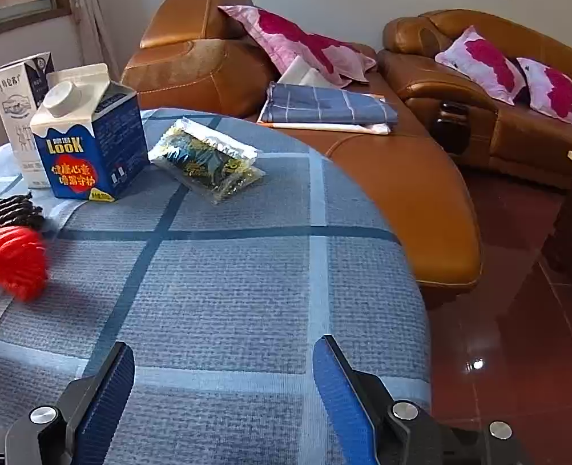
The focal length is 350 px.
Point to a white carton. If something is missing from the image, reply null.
[16, 104]
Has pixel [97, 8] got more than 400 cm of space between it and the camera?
no
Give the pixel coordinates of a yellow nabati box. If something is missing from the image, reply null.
null
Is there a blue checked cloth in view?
yes
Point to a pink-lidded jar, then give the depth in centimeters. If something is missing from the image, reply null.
null
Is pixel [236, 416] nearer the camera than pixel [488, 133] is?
yes
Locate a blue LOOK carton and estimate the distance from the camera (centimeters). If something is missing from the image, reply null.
[91, 139], 23.3 cm
